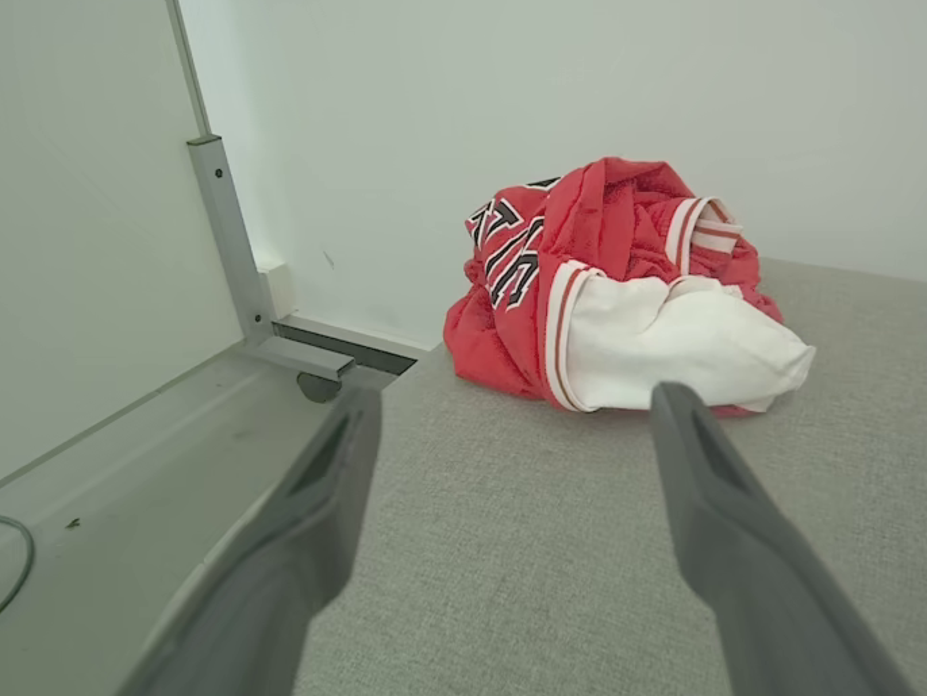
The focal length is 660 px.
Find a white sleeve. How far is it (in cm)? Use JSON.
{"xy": [653, 333], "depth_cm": 31.7}
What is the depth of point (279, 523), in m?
0.079
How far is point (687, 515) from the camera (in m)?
0.089
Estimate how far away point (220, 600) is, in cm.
6.9
